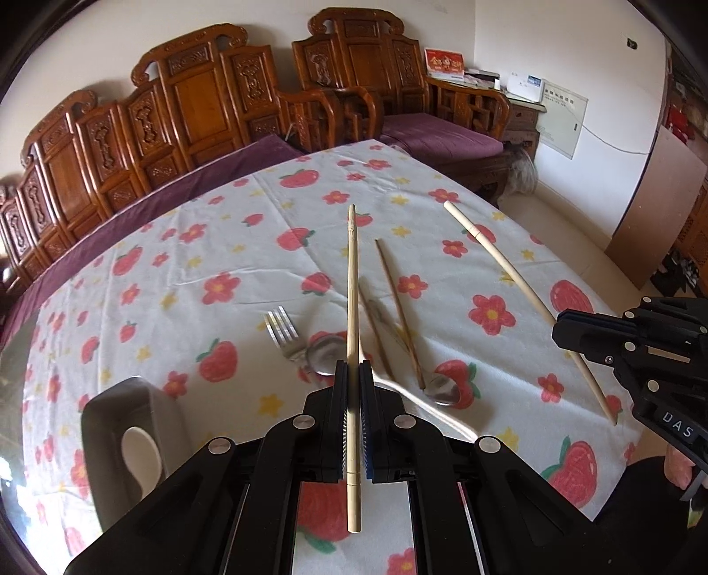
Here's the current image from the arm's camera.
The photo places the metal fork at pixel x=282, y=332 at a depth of 11.0 in.
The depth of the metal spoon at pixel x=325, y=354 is 10.2 in.
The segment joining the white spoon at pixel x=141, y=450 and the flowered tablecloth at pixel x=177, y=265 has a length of 11.2 in.
